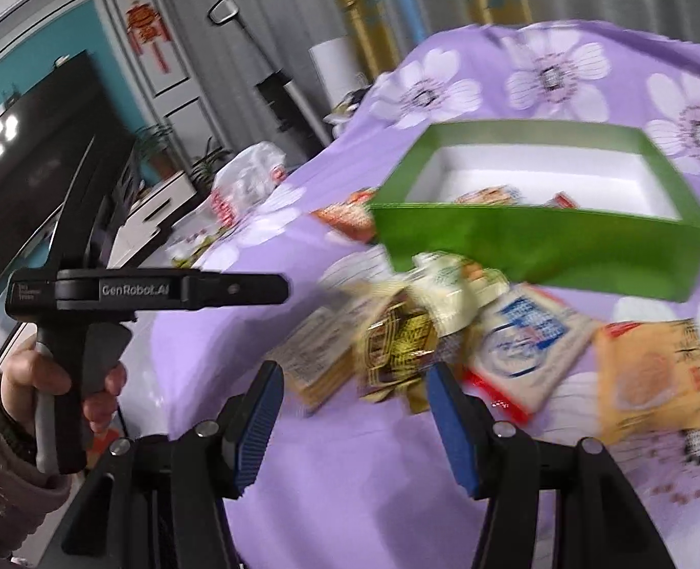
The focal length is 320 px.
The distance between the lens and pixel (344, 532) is 13.0 cm.
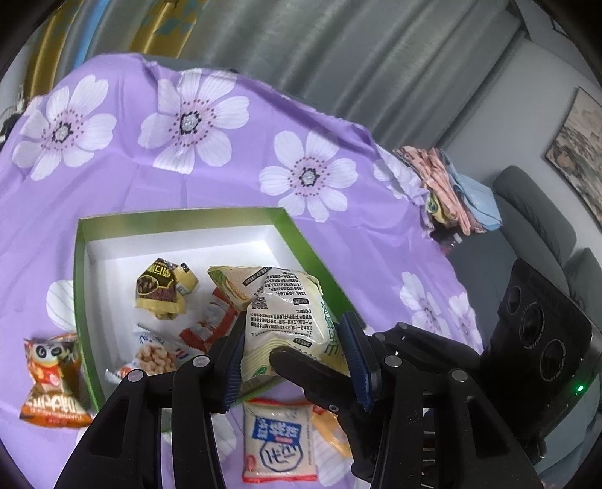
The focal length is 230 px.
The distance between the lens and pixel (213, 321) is 21.9 cm.
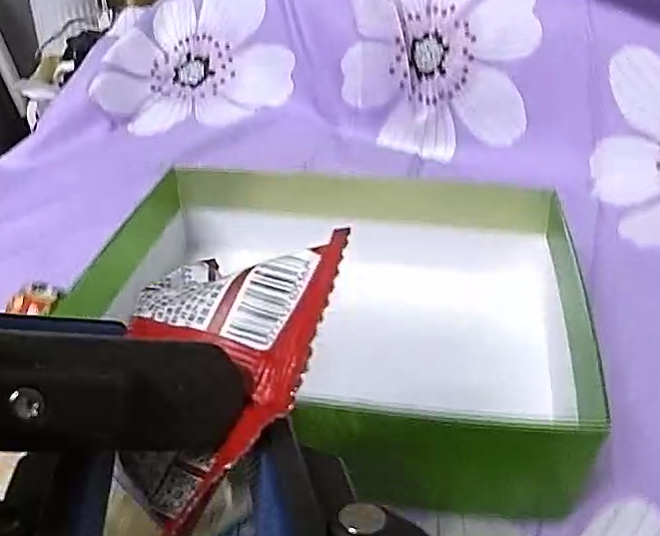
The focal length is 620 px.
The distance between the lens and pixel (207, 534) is 25.6 cm.
